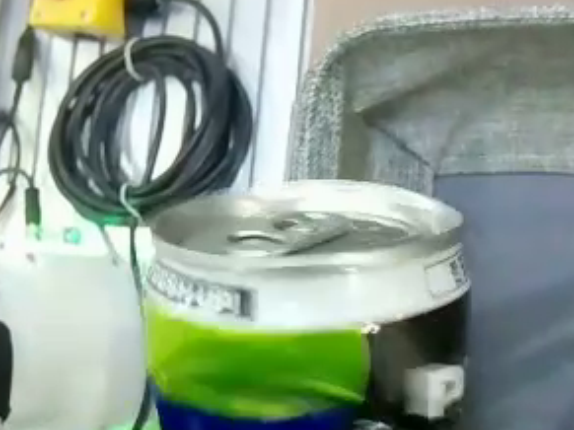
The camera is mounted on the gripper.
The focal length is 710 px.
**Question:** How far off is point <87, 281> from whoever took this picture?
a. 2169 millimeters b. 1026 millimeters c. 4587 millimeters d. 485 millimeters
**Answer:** d

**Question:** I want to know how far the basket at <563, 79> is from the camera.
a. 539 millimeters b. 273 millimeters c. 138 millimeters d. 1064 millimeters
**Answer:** b

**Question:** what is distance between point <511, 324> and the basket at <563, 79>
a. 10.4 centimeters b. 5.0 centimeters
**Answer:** a

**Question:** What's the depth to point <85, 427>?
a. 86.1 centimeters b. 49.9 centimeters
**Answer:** b

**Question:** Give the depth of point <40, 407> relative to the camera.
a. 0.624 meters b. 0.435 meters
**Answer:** b

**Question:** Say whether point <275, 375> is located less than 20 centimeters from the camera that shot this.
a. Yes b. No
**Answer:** a

